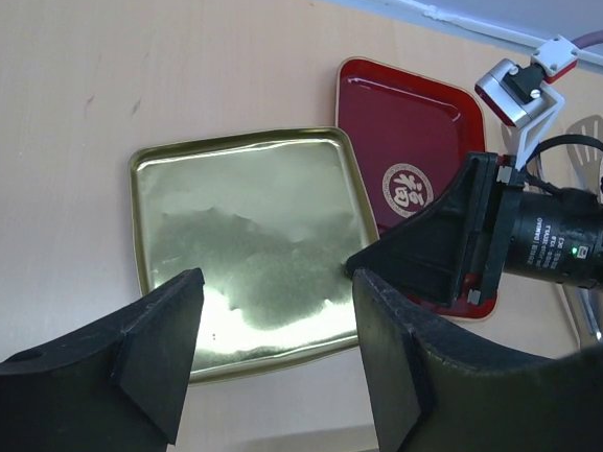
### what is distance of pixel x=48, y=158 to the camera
0.289 m

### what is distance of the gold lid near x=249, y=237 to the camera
0.320 m

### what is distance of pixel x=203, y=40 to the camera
0.360 m

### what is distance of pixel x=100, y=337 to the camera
0.084 m

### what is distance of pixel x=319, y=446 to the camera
0.300 m

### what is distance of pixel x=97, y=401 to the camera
0.068 m

